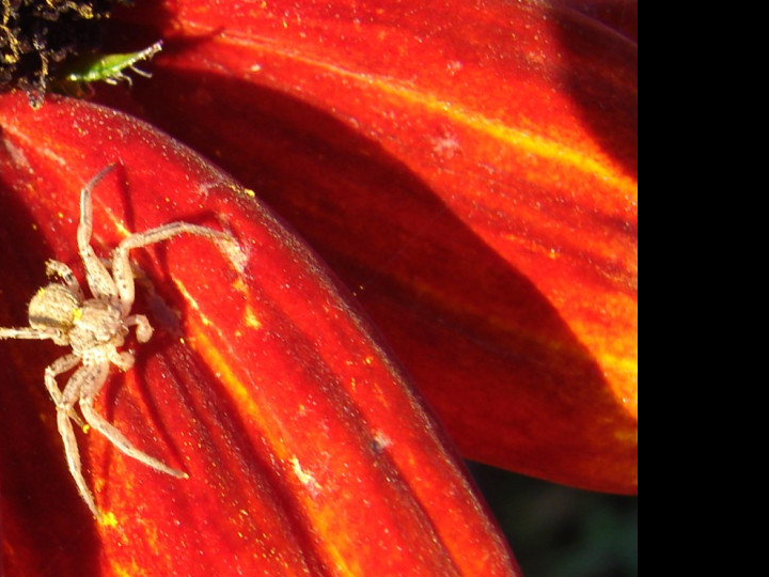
Check whether the distance from the camera to the pale tan spider is below 1.9 in. No.
How far is the red flower petal @ x=264, y=532 from where the picture was taken? 2.8 in.
Give an estimate of the distance between the red flower petal @ x=264, y=532 and the pale tan spider @ x=96, y=328. 0.4 in.
Tell me the distance from the viewpoint to point x=317, y=64. 3.1 in.
Between point x=38, y=170 and point x=105, y=39, what's the distance? 0.3 in.
What depth would a depth sensor at the camera report for point x=38, y=170? 3.1 in.
I'd like the distance from the camera to point x=416, y=49. 3.1 in.
